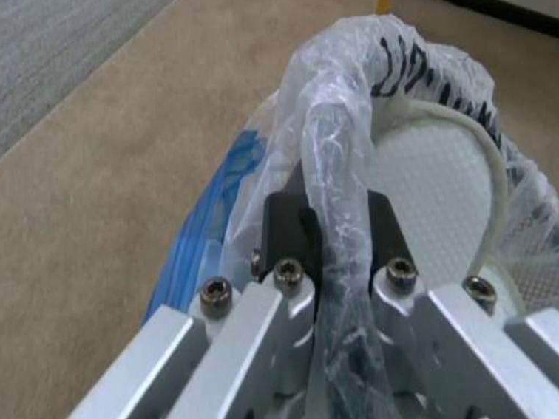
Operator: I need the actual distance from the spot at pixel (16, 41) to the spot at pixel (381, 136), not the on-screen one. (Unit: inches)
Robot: 35.2 in.
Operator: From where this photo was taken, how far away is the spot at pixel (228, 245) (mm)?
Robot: 135 mm.
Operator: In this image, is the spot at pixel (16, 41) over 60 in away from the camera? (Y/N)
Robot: N.
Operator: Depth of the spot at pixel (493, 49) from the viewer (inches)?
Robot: 43.6 in.
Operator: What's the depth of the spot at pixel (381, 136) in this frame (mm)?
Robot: 148 mm.
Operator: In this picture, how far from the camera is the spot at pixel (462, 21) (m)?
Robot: 1.208 m.
